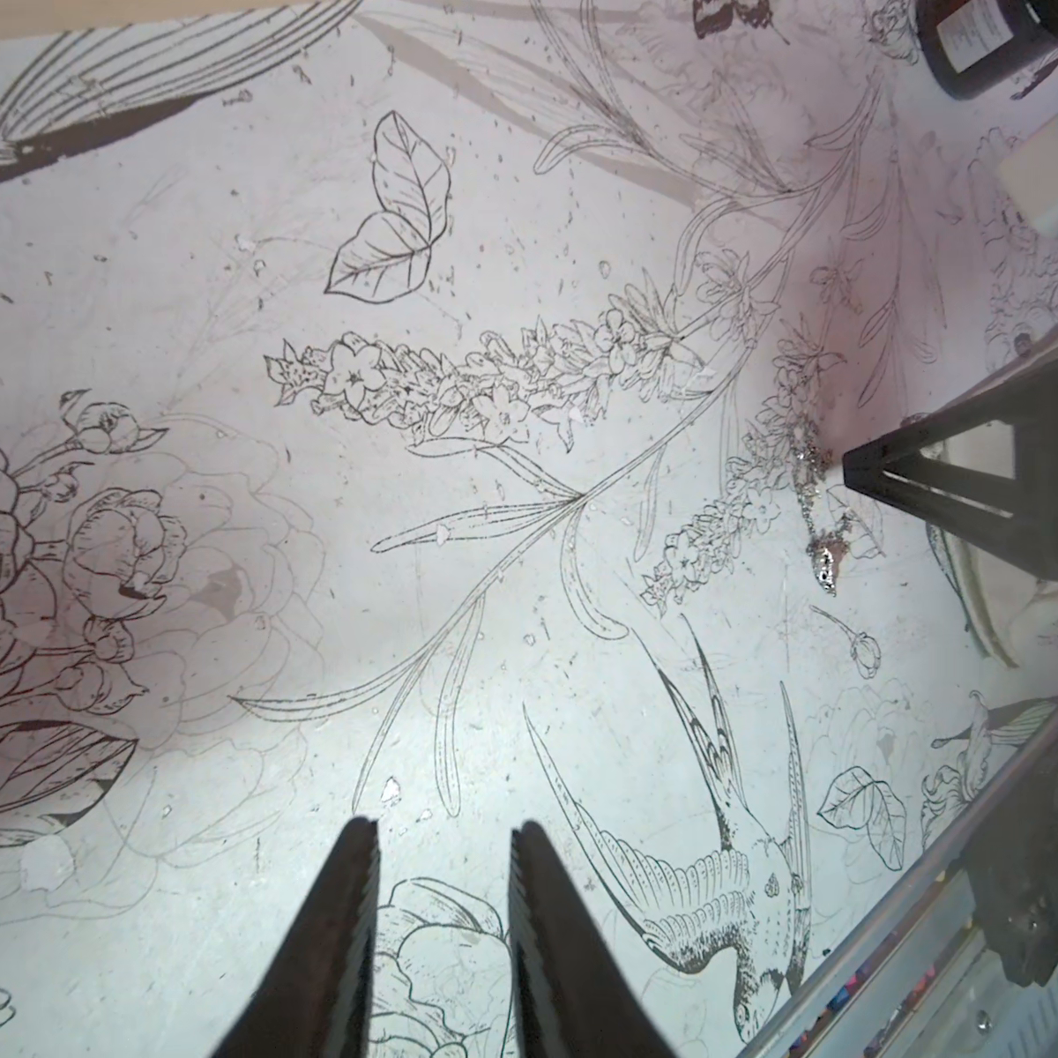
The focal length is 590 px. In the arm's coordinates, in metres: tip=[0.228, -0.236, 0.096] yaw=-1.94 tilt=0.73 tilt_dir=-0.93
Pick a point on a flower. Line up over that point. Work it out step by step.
Flower: at (127, 541)
Spot straight below the gripper: (450, 854)
Error right in the picture: about -0.054 m
Error up in the picture: about 0.053 m
Picture right, in the arm's axes = (cos(yaw), sin(yaw)) = (cos(-1.94), sin(-1.94)) = (-0.361, -0.933)
Picture up, in the arm's axes = (-sin(yaw), cos(yaw)) = (0.933, -0.361)
Move = error right * picture right + error up * picture up = -0.054 * (-0.361, -0.933) + 0.053 * (0.933, -0.361) = (0.069, 0.031) m
Target = tip + move = (0.228, -0.236) + (0.069, 0.031) = (0.297, -0.205) m
Distance to move = sqrt(0.069^2 + 0.031^2) = 0.076 m
Already lined up (within 0.02 m)? 0.076 >= 0.02, so no
